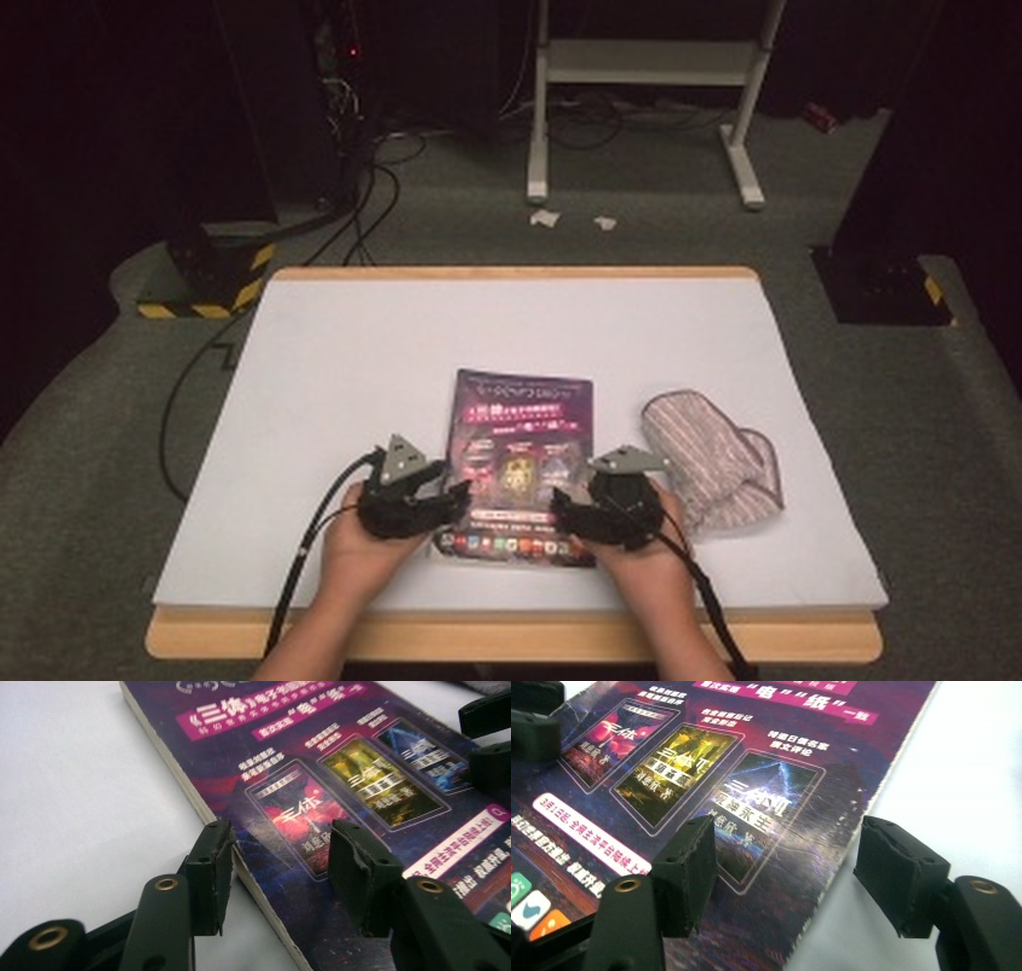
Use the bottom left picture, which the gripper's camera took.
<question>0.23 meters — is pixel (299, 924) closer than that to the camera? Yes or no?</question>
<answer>Yes.</answer>
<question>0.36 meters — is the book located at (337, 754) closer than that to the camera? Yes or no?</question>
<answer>Yes.</answer>
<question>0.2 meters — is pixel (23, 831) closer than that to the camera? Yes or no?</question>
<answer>Yes.</answer>
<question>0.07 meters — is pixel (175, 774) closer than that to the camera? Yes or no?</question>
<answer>No.</answer>
